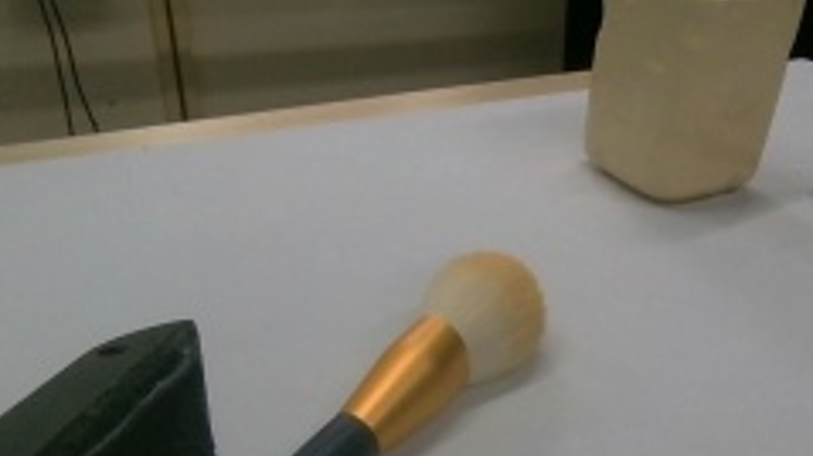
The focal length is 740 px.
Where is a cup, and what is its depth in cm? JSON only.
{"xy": [702, 22], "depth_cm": 34.3}
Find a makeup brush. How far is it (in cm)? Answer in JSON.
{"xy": [471, 338], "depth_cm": 24.1}
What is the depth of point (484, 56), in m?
1.823
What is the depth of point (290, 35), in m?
1.529
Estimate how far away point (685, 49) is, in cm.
35.1
